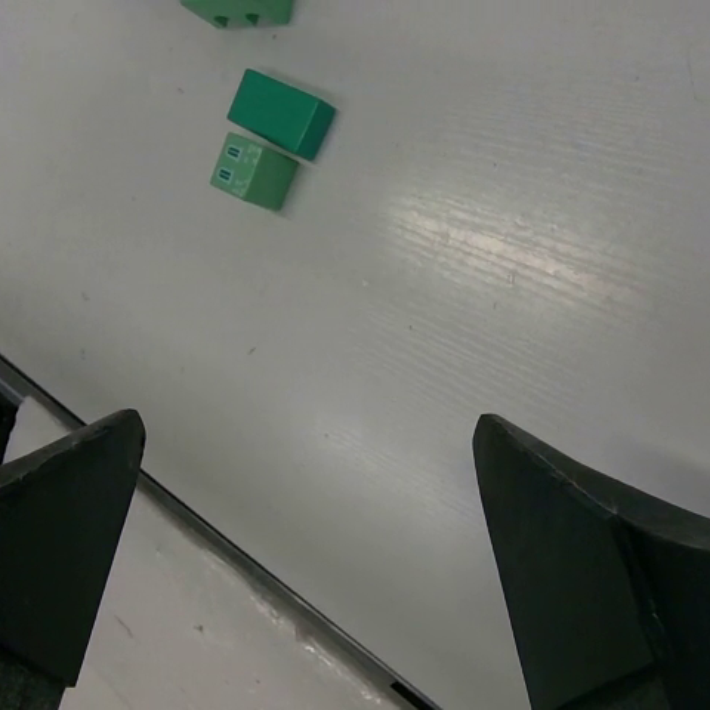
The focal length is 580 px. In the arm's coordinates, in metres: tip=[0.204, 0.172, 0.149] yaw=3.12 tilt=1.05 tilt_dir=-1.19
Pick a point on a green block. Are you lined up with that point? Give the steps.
Green block: at (253, 170)
Going straight down, the gripper lands at: (485, 408)
Offset right in the image ≈ -0.108 m
Offset up in the image ≈ 0.119 m
Image right, in the arm's axes = (cos(yaw), sin(yaw)) = (cos(3.12), sin(3.12)) = (-1.000, 0.022)
Image up, in the arm's axes = (-sin(yaw), cos(yaw)) = (-0.022, -1.000)
Move = offset right × image right + offset up × image up = -0.108 × (-1.000, 0.022) + 0.119 × (-0.022, -1.000) = (0.105, -0.121) m
Goal = tip + move = (0.204, 0.172) + (0.105, -0.121) = (0.309, 0.051) m
Distance to move = √(0.105² + (-0.121)²) = 0.160 m
Lined up (within 0.02 m)? 0.160 ≥ 0.02, so no
